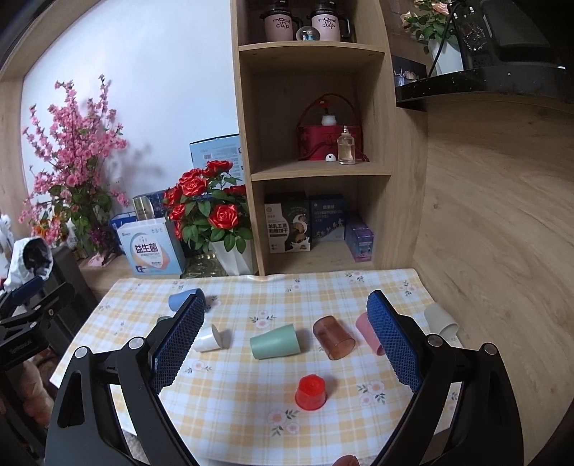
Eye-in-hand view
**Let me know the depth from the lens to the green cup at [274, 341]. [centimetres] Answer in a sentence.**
The camera is 45 cm from the green cup at [274, 341].

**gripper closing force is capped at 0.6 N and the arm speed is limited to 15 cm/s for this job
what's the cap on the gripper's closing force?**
the closing force is capped at 0.6 N.

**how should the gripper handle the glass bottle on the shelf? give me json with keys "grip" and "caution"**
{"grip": "hold it gently around the body and keep it upright", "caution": "it could break or tip over, so move slowly"}

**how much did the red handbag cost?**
can't tell from the photo

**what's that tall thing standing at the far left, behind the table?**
it's a plant or arrangement with lots of pink blossoms.

